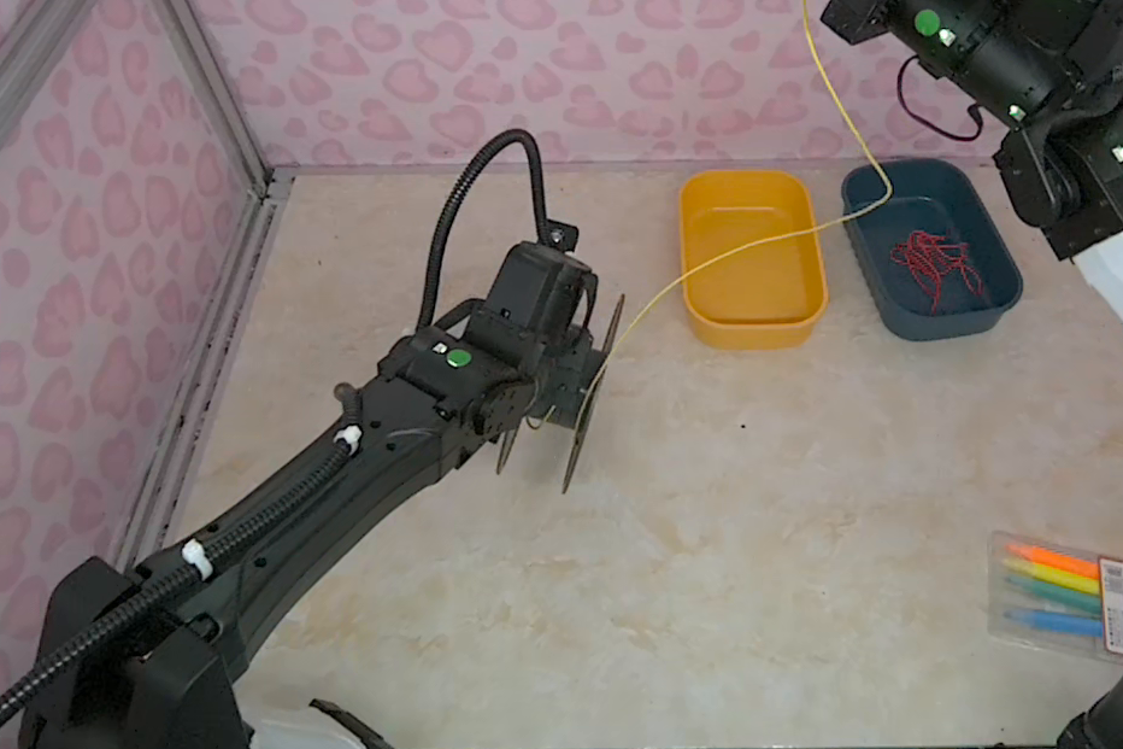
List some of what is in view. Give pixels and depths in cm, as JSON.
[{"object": "yellow plastic tray", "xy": [751, 255], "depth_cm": 78.2}, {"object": "red thin cable", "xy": [928, 257], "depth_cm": 107.7}]
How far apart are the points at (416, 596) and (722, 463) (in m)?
0.333
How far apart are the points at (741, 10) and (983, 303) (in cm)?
45.7
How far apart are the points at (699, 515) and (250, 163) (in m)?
0.772
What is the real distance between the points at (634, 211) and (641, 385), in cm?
26.8
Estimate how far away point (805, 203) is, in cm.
110.7
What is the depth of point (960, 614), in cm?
85.7
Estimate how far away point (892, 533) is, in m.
0.908
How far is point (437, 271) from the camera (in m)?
0.626
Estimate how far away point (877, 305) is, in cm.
107.0
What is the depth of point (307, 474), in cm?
49.3
